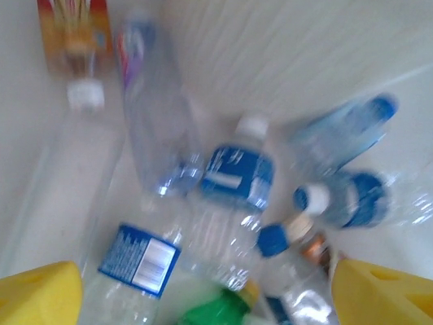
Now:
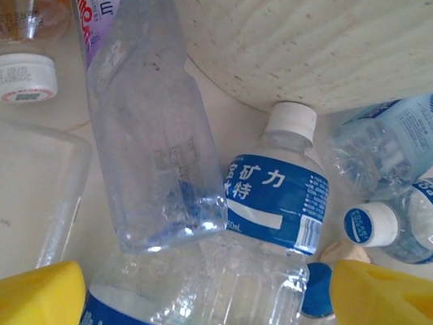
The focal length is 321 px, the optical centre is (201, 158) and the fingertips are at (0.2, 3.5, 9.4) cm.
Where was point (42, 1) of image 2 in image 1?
[100, 54]
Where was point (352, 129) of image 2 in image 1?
[297, 134]
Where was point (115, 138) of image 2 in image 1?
[140, 128]
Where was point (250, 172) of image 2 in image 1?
[223, 151]
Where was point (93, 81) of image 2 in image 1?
[127, 98]
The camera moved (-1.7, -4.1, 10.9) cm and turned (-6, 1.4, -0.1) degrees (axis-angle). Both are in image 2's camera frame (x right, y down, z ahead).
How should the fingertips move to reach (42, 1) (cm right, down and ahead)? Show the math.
In image 1: (100, 54)
Lens distortion: small
With the camera's turn undone = (100, 54) rotated by (6, -1.4, 0.1) degrees = (87, 14)
Shift in x = 87 - 42 = 45 px
Pixels from centre = 87 - 201 = -114 px
Depth = (focal length * move right - pixels from centre * move ahead) / shift = (321 * (-1.7) - (-114) * 10.9) / 45 = (-545.7 - (-1242.6)) / 45 = 696.9 / 45 = 15.5 cm
Right of the camera = (x - centre x) * depth / focal length = (42 - 201) * 15.5 / 321 = -7.7 cm
Down from the camera = (y - centre y) * depth / focal length = (1 - 158) * 15.5 / 321 = -7.6 cm
From the fingertips = (right, down, depth) - fingertips = (-7.7, -7.6, 15.5) - (0.2, 3.5, 9.4) = (-7.9, -11.1, 6.1) cm
Between the fingers? no
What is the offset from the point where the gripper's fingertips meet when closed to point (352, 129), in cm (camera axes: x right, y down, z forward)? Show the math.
In image 1: (297, 134)
Lens distortion: small
With the camera's turn undone = (297, 134) rotated by (6, -1.4, 0.1) degrees = (290, 100)
Shift in x = 290 - 352 = -62 px
Pixels from centre = 290 - 201 = 89 px
Depth = (focal length * move right - pixels from centre * move ahead) / shift = (321 * (-1.7) - 89 * 10.9) / (-62) = (-545.7 - 970.1) / (-62) = -1515.8 / (-62) = 24.4 cm
Right of the camera = (x - centre x) * depth / focal length = (352 - 201) * 24.4 / 321 = 11.5 cm
Down from the camera = (y - centre y) * depth / focal length = (129 - 158) * 24.4 / 321 = -2.2 cm
From the fingertips = (right, down, depth) - fingertips = (11.5, -2.2, 24.4) - (0.2, 3.5, 9.4) = (11.3, -5.7, 15.0) cm
Between the fingers? no
